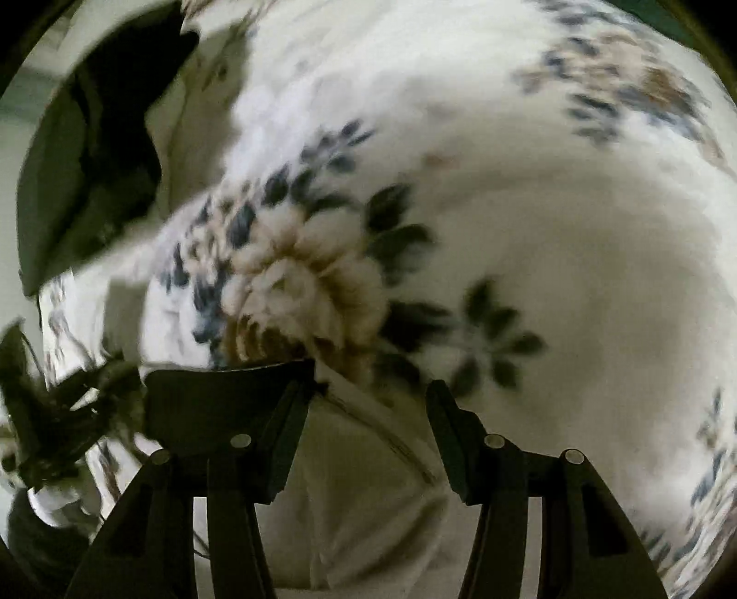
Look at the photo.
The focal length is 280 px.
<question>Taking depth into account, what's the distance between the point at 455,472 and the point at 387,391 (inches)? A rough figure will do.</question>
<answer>approximately 2 in</answer>
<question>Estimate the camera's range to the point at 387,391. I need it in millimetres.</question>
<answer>approximately 111 mm</answer>
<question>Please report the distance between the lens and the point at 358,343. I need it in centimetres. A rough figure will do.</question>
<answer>approximately 12 cm</answer>
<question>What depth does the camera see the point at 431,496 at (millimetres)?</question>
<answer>approximately 99 mm</answer>
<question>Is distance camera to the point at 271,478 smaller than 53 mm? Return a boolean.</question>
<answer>false</answer>
